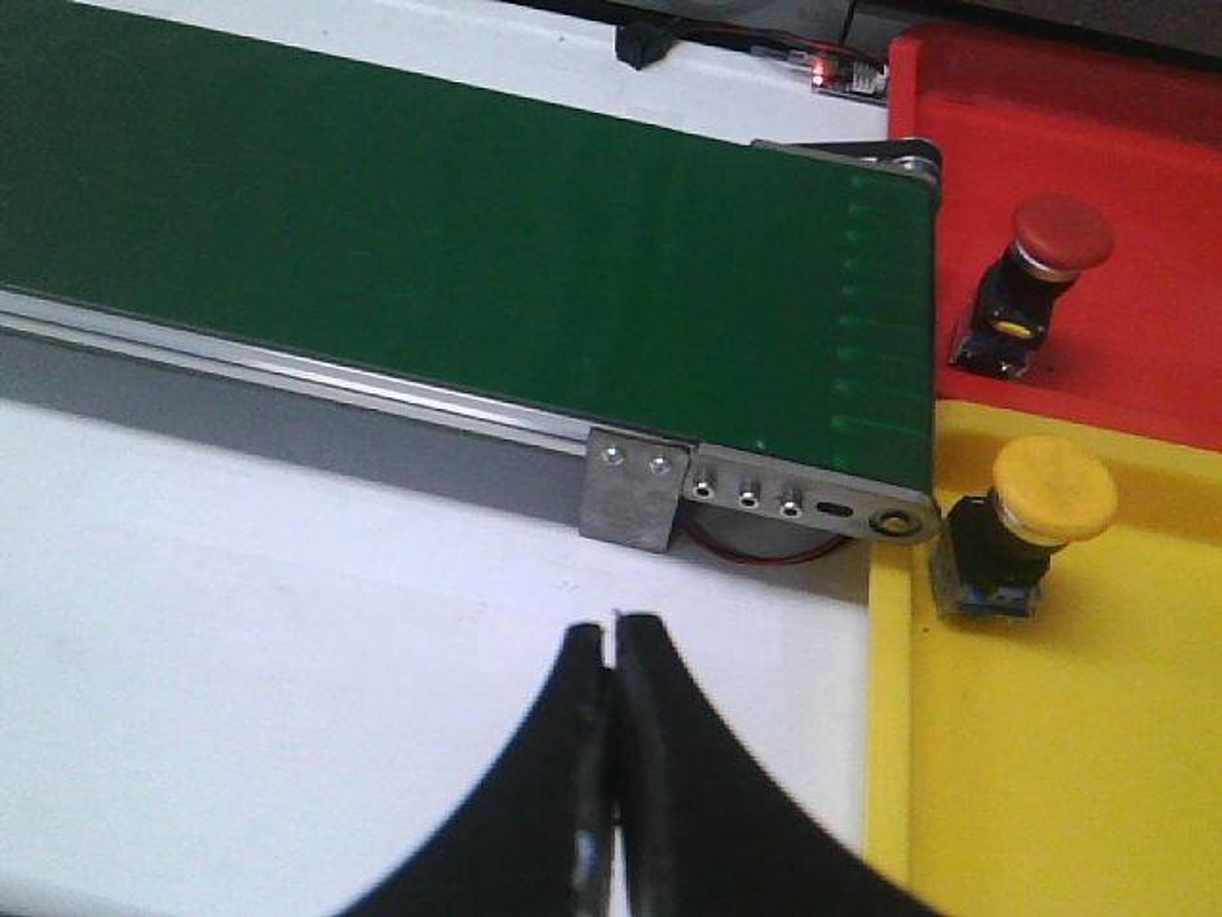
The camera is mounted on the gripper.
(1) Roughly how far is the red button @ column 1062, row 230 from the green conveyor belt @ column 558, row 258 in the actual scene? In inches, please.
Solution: 7.6 inches
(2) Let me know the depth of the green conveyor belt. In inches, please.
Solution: 13.4 inches
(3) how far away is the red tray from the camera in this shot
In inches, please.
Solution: 20.4 inches
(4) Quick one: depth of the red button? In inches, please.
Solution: 14.2 inches
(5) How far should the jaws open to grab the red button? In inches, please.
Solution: 1.4 inches
